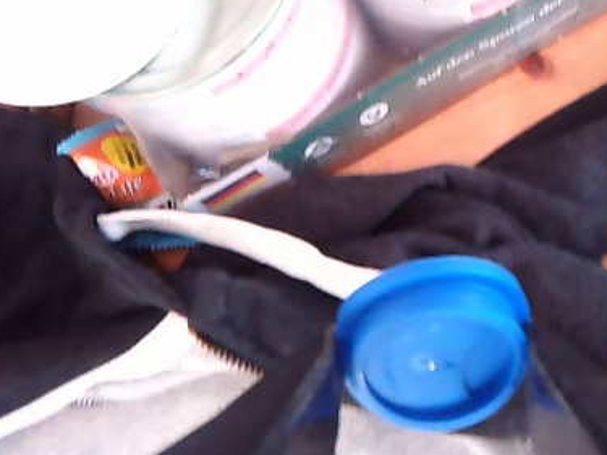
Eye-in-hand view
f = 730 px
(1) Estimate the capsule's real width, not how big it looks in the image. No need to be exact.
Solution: 0.03 metres
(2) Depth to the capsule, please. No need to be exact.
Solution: 0.11 metres
